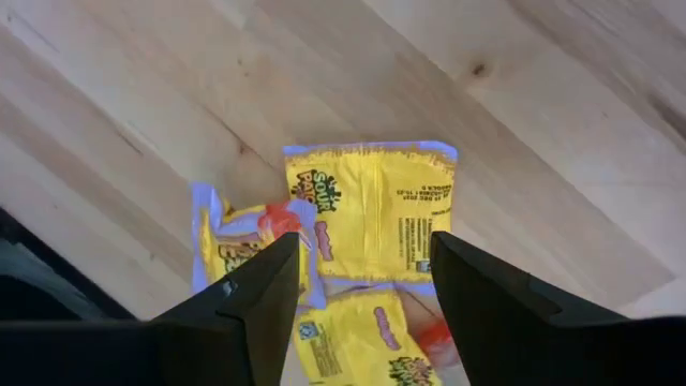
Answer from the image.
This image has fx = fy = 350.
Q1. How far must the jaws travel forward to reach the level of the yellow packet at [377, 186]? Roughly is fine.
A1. Approx. 2 in.

